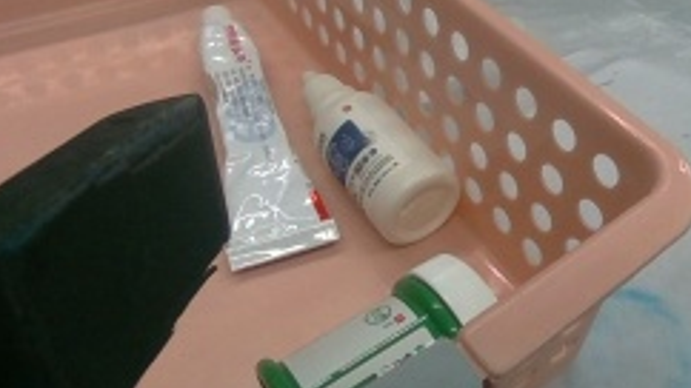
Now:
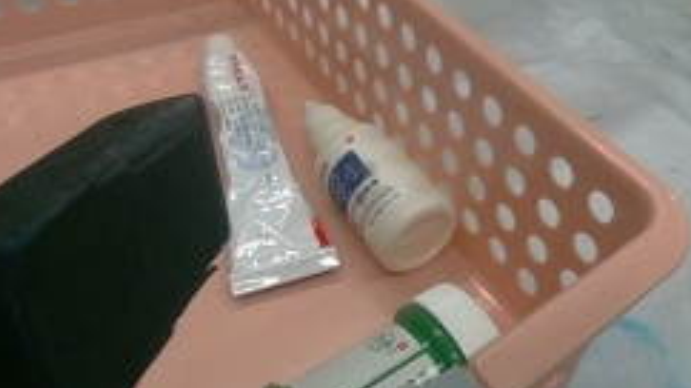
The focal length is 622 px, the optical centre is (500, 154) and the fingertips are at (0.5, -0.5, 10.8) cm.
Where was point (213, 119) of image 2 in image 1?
[209, 92]
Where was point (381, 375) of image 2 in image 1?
[377, 349]
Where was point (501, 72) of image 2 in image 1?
[498, 32]
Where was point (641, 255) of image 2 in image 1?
[645, 220]
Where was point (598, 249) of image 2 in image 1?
[602, 215]
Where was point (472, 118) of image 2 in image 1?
[471, 81]
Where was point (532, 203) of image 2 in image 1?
[535, 170]
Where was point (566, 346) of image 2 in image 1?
[563, 317]
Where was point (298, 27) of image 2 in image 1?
out of view
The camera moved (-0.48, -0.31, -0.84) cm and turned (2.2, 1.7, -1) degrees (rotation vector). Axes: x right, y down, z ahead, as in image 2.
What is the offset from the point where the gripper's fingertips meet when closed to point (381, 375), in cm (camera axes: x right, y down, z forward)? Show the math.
In image 1: (377, 349)
Lens distortion: small
Without the rotation = (377, 349) rotated by (-2.2, -1.7, 1) degrees = (352, 375)
Parallax in x = 352 − 381 = -29 px
Pixels from centre = 352 − 500 = -148 px
Depth = (focal length × move right − pixels from centre × move ahead) ÷ parallax = (622 × (-0.48) − (-148) × (-0.84)) ÷ (-29) = (-298.56 − 124.32) ÷ (-29) = -422.88 ÷ (-29) = 14.6 cm
Right of the camera = (x − centre x) × depth ÷ focal length = (381 − 500) × 14.6 ÷ 622 = -2.8 cm
Down from the camera = (y − centre y) × depth ÷ focal length = (375 − 154) × 14.6 ÷ 622 = 5.2 cm
From the fingertips = (right, down, depth) − fingertips = (-2.8, 5.2, 14.6) − (0.5, -0.5, 10.8) = (-3.3, 5.7, 3.8) cm
Would closing now pinch that exact spot? no
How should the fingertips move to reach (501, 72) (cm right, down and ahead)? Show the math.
In image 1: (498, 32)
Lens distortion: small
Without the rotation = (498, 32) rotated by (-2.2, -1.7, 1) degrees = (482, 56)
Parallax in x = 482 − 501 = -19 px
Pixels from centre = 482 − 500 = -18 px
Depth = (focal length × move right − pixels from centre × move ahead) ÷ parallax = (622 × (-0.48) − (-18) × (-0.84)) ÷ (-19) = (-298.56 − 15.12) ÷ (-19) = -313.68 ÷ (-19) = 16.5 cm
Right of the camera = (x − centre x) × depth ÷ focal length = (501 − 500) × 16.5 ÷ 622 = 0.0 cm
Down from the camera = (y − centre y) × depth ÷ focal length = (72 − 154) × 16.5 ÷ 622 = -2.2 cm
From the fingertips = (right, down, depth) − fingertips = (0.0, -2.2, 16.5) − (0.5, -0.5, 10.8) = (-0.5, -1.7, 5.7) cm
Would closing now pinch that exact spot? no
